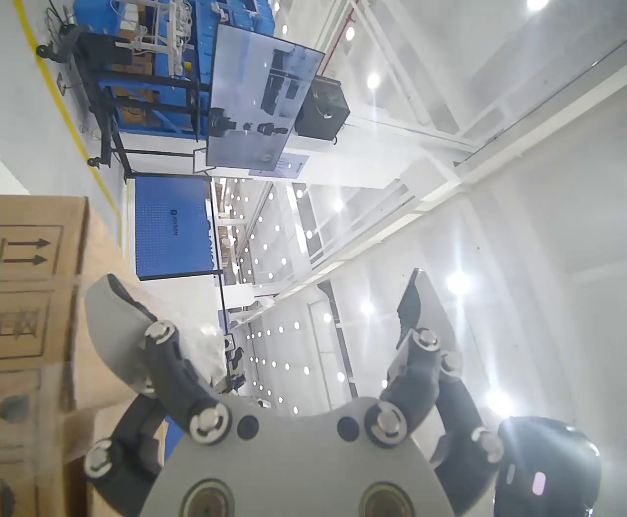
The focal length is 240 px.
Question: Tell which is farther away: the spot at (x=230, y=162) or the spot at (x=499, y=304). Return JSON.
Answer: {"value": "spot at (x=499, y=304)"}

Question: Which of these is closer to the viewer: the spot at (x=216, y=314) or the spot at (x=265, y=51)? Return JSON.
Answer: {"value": "spot at (x=265, y=51)"}

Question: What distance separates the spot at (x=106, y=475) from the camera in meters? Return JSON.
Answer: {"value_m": 0.06}

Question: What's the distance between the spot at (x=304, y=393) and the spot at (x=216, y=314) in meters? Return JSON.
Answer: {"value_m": 5.68}

